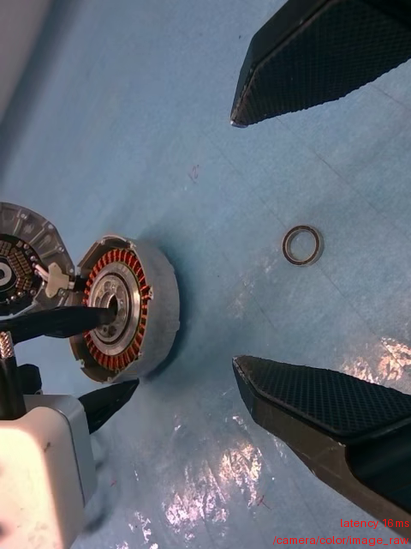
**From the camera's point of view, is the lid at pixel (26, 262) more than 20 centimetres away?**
Yes.

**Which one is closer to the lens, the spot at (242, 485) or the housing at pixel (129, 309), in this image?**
The spot at (242, 485).

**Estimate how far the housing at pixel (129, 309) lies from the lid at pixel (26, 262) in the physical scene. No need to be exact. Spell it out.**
Nine centimetres.

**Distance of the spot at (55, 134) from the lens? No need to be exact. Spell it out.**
Thirty-nine centimetres.

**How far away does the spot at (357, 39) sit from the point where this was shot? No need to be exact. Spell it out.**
Seven centimetres.

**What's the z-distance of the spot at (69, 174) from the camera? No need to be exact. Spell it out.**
Thirty-five centimetres.

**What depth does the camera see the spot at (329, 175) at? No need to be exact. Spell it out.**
Seventeen centimetres.

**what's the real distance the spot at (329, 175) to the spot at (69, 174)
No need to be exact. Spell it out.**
Twenty-eight centimetres.

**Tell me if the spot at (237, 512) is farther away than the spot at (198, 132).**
No.

